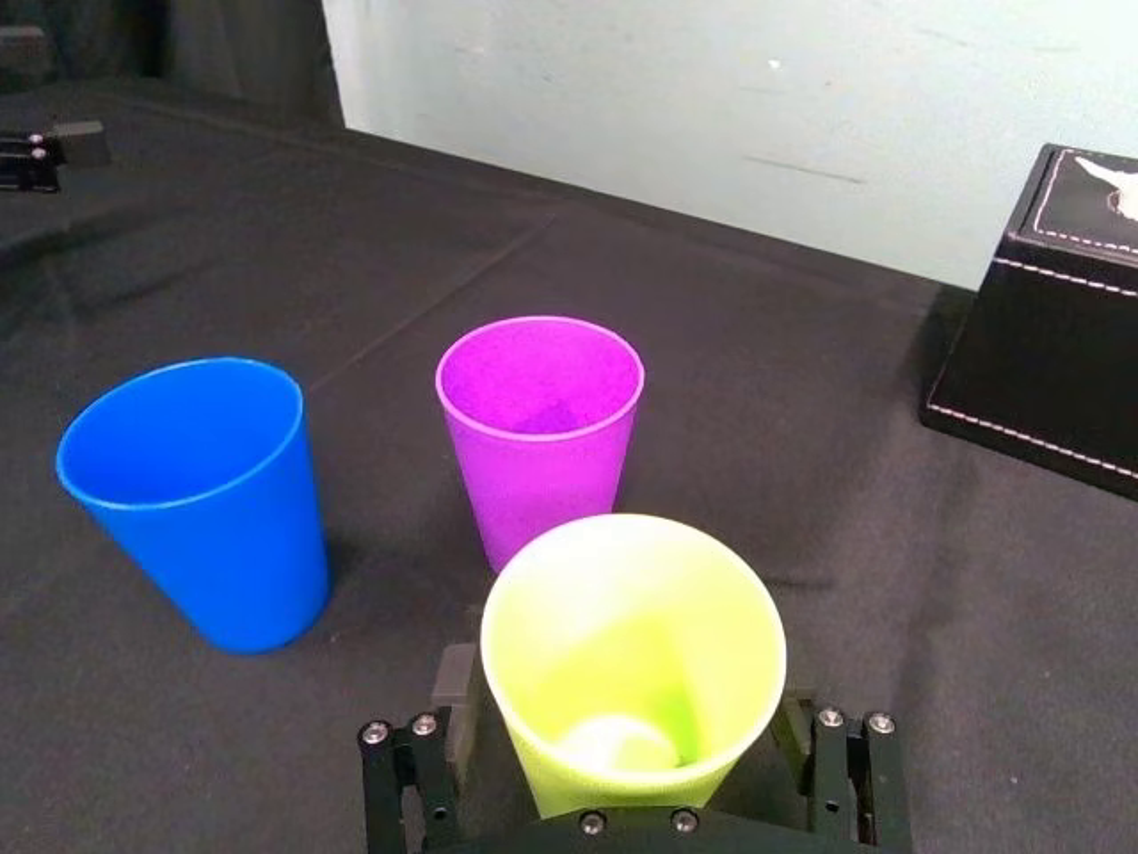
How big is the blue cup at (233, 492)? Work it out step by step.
True span ≈ 9.1 cm
Endpoints: (129, 382), (328, 592)
Span in pixels = √((328 - 129)² + (592 - 382)²) = 289 px
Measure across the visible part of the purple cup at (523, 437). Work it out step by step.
True span ≈ 5.7 cm
Endpoints: (457, 458), (635, 404)
Span in pixels = √((635 - 457)² + (458 - 404)²) = 186 px
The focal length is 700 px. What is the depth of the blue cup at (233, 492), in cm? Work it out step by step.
Distance = focal length · true span / span in pixels = 700 · 9.1 / 289 = 22.0 cm
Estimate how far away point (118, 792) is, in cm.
19.9
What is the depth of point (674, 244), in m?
0.460
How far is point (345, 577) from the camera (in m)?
0.257
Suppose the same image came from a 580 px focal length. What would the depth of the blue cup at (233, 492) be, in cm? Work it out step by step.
Distance = focal length · true span / span in pixels = 580 · 9.1 / 289 = 18.3 cm
